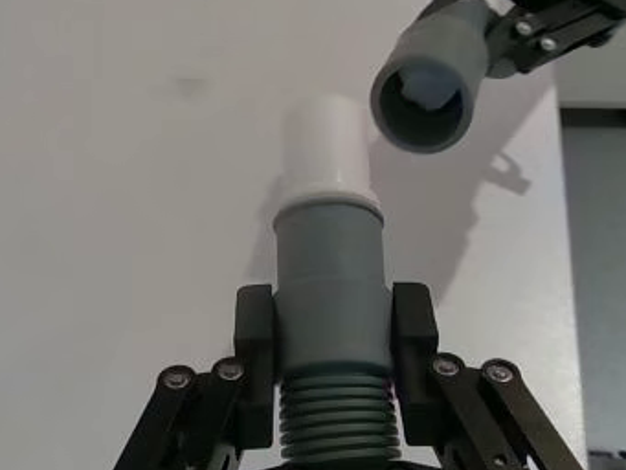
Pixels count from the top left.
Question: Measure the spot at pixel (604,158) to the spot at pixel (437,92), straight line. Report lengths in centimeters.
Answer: approx. 128.7cm

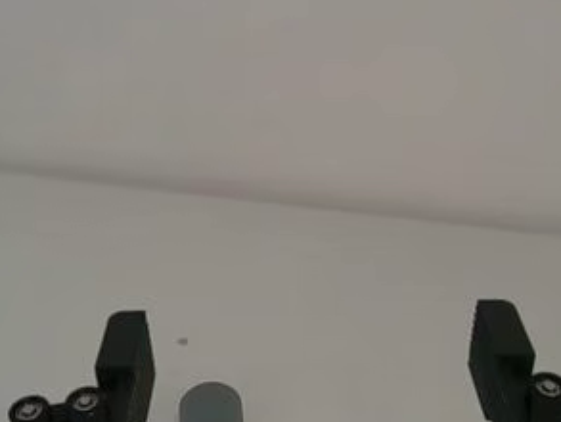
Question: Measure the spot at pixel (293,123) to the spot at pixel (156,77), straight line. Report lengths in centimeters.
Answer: approx. 8.7cm

